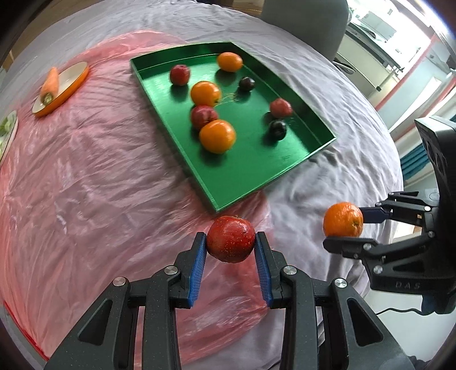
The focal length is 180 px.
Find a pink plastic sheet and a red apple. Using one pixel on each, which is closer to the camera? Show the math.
Pink plastic sheet: at (85, 185), depth ≈ 15.7 cm
Red apple: at (231, 238), depth ≈ 10.5 cm
Comparison: 10.5 < 15.7
Answer: red apple
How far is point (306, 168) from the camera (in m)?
0.227
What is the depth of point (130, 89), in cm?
21.3
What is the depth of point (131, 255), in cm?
14.7
